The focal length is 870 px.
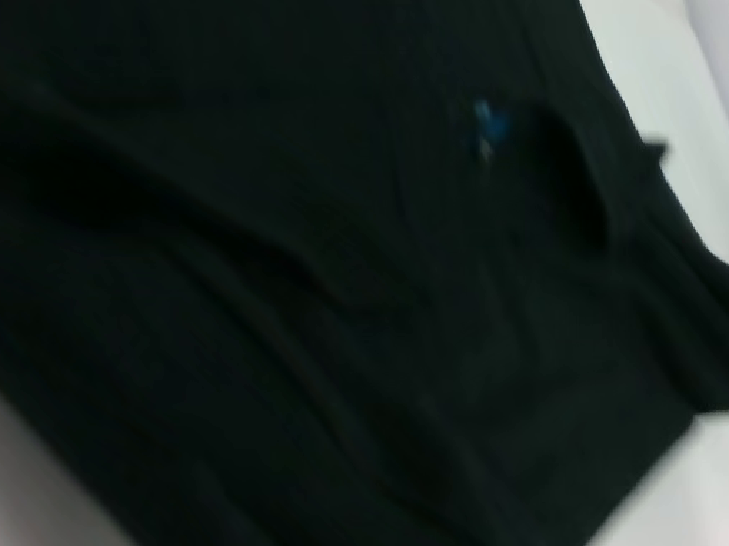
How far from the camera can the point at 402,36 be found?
351mm

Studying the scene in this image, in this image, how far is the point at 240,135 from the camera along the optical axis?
0.260 m

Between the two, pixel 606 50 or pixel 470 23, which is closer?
pixel 470 23

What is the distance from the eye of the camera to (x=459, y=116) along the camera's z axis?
1.207 ft

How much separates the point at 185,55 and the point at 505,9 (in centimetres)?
24.5

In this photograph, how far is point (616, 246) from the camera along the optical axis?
45.0cm

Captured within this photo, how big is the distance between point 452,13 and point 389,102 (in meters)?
0.092

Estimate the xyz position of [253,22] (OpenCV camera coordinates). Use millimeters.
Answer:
(-35, -79, 278)

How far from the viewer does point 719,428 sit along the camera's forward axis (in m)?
0.518

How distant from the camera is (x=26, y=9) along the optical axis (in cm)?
20.9

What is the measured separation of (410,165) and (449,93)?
5.8 cm

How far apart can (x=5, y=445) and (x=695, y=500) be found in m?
0.375

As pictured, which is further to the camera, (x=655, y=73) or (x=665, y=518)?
(x=655, y=73)

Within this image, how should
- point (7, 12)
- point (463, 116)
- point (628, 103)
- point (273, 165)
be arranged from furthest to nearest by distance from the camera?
point (628, 103) > point (463, 116) > point (273, 165) > point (7, 12)

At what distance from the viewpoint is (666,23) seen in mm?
781

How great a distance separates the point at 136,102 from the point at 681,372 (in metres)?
0.334

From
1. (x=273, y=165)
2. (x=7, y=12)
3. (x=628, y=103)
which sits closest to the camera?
(x=7, y=12)

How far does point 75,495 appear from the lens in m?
0.173

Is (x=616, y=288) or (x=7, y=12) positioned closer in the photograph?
(x=7, y=12)

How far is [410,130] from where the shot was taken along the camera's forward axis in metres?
0.331

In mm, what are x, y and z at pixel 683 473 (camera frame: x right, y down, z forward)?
(161, 102, 444)

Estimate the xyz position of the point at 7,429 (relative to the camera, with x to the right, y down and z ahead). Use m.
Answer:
(-0.068, 0.030, 0.166)

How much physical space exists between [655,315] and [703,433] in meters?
0.085
